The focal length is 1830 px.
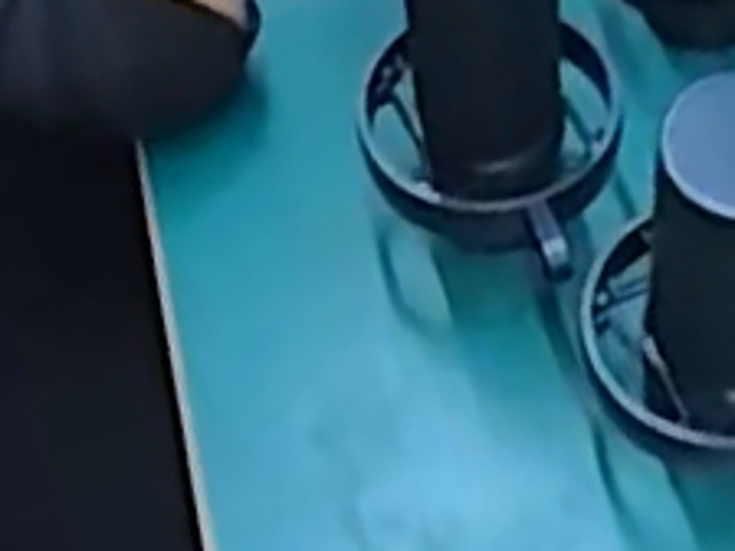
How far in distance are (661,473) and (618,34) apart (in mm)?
188

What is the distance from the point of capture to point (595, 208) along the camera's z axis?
687 mm

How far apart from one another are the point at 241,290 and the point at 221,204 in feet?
0.134

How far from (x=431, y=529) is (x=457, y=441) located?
0.039 metres

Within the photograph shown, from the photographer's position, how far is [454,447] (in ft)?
2.294

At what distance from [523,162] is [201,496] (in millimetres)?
173

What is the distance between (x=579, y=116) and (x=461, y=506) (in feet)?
0.503

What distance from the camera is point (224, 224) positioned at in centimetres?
75.2

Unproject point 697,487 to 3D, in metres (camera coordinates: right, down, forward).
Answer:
(0.120, 0.077, 0.670)

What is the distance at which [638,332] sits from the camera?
2.131 feet

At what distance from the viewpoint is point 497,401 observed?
711mm

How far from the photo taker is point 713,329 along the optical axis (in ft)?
2.074

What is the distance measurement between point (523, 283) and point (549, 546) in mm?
110

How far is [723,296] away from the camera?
2.070 feet

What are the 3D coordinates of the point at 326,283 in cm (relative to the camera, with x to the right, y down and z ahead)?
(-1.6, 0.3, 73.3)

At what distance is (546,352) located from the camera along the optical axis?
719mm

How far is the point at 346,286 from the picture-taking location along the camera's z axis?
732mm

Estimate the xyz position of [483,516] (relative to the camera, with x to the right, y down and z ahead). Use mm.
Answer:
(43, 89, 683)
